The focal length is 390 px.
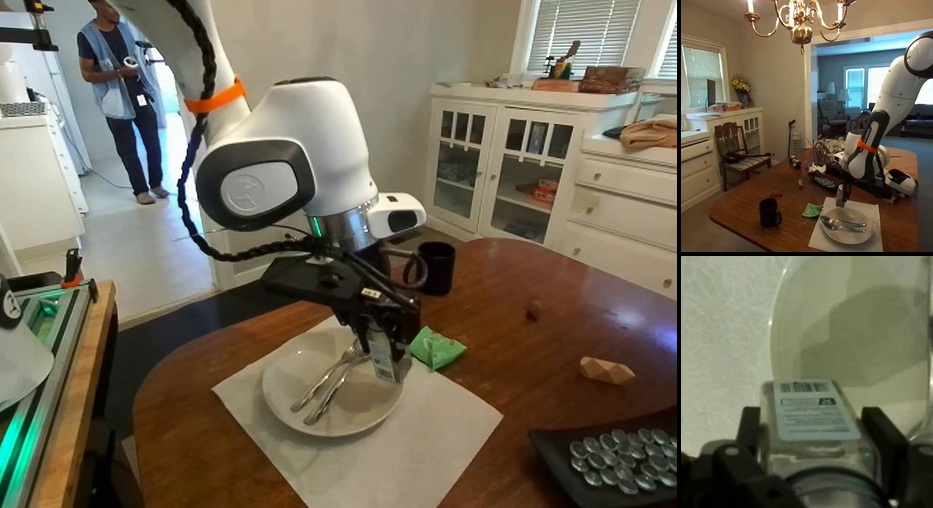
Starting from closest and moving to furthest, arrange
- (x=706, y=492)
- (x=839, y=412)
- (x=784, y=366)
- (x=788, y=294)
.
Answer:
(x=706, y=492) < (x=839, y=412) < (x=788, y=294) < (x=784, y=366)

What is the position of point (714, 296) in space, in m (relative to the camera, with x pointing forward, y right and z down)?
(0.251, -0.060, -0.057)

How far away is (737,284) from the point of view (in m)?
0.247

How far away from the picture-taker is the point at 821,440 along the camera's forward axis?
14.0cm

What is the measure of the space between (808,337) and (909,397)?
78 mm

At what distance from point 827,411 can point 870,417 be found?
1.7 cm

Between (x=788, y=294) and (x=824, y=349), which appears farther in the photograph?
(x=824, y=349)

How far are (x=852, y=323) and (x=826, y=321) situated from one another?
0.016 meters

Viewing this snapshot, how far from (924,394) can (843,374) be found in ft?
0.172

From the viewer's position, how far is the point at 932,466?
4.92 inches

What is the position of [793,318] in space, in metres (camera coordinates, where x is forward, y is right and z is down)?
(0.235, -0.008, -0.038)

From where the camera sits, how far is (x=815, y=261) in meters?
0.221

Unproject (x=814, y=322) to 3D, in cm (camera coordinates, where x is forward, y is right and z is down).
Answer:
(24.3, 0.4, -3.6)

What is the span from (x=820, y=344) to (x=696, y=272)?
0.301 ft

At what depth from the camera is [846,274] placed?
0.233 metres

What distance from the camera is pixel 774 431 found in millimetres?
148

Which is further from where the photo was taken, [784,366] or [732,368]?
[732,368]

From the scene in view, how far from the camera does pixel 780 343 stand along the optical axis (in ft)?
0.781

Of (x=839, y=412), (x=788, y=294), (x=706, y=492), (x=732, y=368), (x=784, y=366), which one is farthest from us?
(x=732, y=368)

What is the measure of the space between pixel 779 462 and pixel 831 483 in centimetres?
2.1

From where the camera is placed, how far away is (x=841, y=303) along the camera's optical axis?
24.2 cm

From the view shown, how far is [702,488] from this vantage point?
0.367 feet
